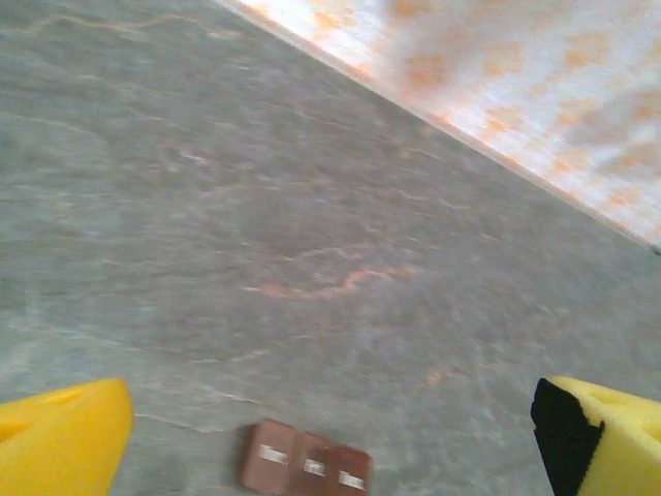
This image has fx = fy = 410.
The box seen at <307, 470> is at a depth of 25.1 centimetres.
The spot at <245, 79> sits 41.1 centimetres from the camera.
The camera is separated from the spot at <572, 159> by 62.8 centimetres.
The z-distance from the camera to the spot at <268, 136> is 39.0 centimetres.
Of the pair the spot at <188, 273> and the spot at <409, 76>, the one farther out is the spot at <409, 76>.
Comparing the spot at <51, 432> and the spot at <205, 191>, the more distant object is the spot at <205, 191>.
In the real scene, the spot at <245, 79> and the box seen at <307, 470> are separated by 35.6 centimetres, point to point.
